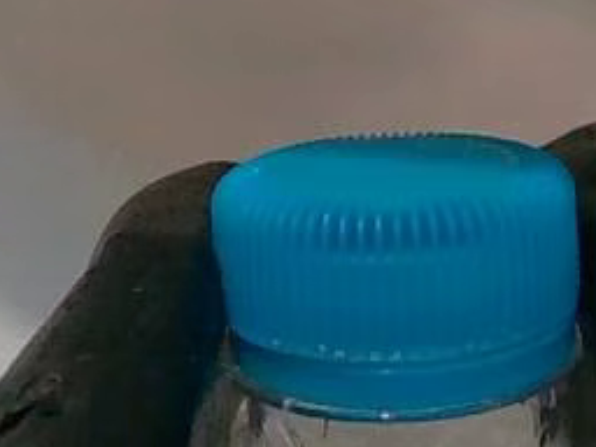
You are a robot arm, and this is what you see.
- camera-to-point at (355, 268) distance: 7.2 cm.
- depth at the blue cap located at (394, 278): 7.1 cm.
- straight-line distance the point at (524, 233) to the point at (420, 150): 1.1 cm.
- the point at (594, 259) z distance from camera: 7.5 cm.
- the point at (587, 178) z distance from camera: 8.0 cm.
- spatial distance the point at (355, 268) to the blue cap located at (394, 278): 0.3 cm.
